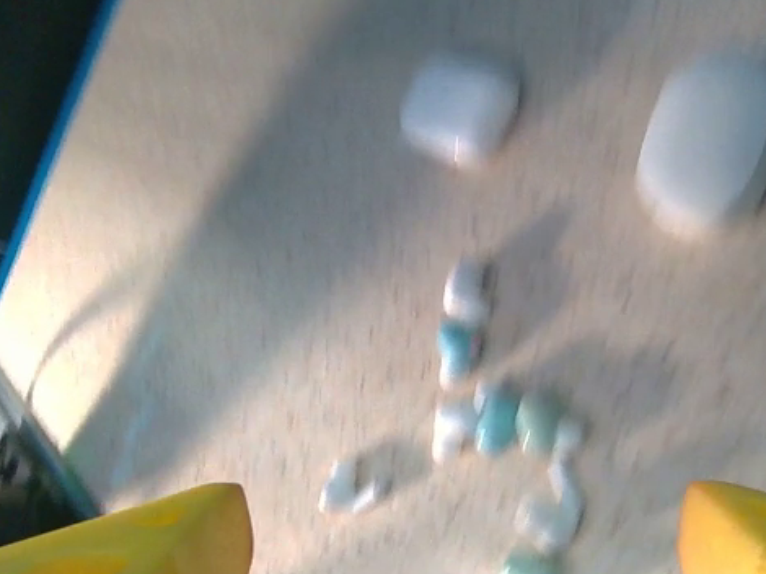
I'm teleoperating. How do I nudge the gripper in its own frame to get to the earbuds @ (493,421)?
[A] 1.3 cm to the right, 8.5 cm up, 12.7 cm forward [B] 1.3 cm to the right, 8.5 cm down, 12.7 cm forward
B

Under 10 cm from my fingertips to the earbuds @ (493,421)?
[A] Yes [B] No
B

